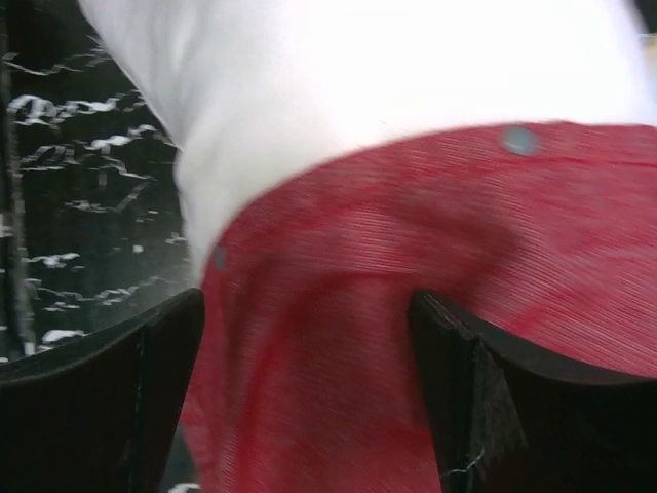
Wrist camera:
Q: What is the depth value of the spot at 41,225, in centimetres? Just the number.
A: 34.4
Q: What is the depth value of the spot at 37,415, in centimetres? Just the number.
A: 6.1
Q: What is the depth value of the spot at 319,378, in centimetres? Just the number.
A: 14.3
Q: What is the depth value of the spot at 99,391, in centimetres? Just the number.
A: 7.8
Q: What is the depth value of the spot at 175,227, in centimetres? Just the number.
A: 34.7
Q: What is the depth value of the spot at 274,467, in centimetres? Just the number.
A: 15.0
